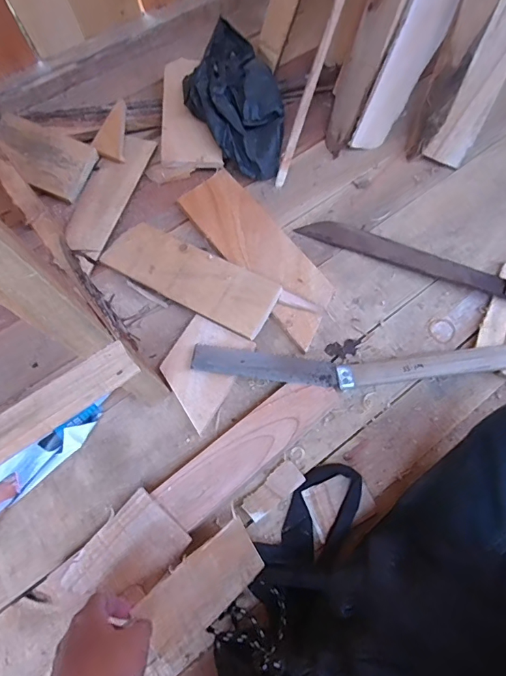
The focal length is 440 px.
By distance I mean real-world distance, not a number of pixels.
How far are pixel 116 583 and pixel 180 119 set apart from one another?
64.9 cm

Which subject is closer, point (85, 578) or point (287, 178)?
point (85, 578)

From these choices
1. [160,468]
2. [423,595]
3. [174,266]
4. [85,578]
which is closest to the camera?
[423,595]

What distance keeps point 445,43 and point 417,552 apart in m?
0.683

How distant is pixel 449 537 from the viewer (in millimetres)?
396

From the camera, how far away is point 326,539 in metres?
0.508

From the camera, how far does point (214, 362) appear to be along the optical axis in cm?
56.3

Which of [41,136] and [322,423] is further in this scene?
[41,136]

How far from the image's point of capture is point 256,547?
1.655 feet

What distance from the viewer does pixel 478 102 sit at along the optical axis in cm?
67.0

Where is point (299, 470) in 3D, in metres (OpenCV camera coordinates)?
(0.056, 0.162, 0.534)

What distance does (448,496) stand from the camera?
0.422 meters

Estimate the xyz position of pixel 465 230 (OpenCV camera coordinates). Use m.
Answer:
(0.327, -0.165, 0.675)

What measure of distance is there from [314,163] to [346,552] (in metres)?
0.581

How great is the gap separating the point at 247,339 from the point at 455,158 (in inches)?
18.43

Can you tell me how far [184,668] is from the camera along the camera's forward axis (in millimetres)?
465

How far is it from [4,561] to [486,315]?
68.0 centimetres

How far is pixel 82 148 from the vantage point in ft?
2.229

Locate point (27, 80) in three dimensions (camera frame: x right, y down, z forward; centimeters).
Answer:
(-38.3, -43.8, 74.5)

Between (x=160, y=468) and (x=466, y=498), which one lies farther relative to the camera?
(x=160, y=468)

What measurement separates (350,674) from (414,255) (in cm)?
51.9

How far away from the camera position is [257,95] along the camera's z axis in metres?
0.661

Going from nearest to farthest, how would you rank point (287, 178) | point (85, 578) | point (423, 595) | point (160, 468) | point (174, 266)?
point (423, 595) → point (85, 578) → point (160, 468) → point (174, 266) → point (287, 178)
